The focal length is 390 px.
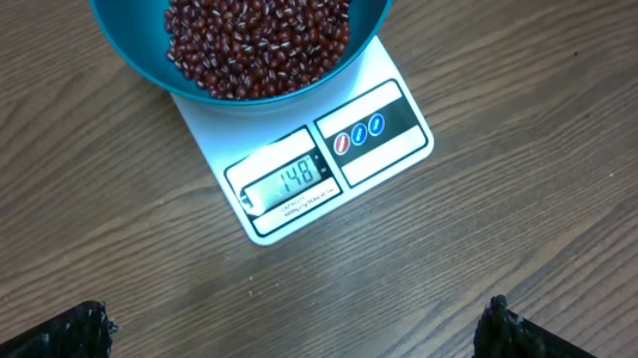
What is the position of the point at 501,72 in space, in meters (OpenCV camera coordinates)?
(0.143, -0.084, 0.315)

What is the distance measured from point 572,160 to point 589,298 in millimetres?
105

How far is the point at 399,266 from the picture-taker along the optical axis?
0.950ft

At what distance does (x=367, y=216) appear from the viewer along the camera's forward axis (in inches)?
11.54

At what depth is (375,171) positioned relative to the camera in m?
0.283

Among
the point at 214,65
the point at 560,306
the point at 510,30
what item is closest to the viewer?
the point at 214,65

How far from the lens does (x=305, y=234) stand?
28.8 centimetres

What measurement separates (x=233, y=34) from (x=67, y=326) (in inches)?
8.34

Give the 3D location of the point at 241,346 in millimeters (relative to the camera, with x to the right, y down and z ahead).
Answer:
(-56, 121, 275)

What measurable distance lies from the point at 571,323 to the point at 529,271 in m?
0.048

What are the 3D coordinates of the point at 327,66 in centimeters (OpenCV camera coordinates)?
(0.5, -7.2, 25.2)

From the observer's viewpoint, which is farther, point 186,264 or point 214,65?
point 186,264

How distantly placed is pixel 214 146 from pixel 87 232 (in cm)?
11.7

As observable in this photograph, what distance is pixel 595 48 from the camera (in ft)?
1.058

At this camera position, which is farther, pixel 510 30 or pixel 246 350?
pixel 510 30

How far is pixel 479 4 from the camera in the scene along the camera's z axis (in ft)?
1.057

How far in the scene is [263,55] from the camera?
24.7 centimetres

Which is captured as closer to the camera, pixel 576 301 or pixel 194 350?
pixel 194 350

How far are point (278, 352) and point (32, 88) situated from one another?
27.7cm

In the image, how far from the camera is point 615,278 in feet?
0.979

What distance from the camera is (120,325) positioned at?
10.68 inches

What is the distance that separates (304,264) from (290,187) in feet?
0.191

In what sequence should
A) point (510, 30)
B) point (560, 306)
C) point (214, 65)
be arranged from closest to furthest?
point (214, 65)
point (560, 306)
point (510, 30)
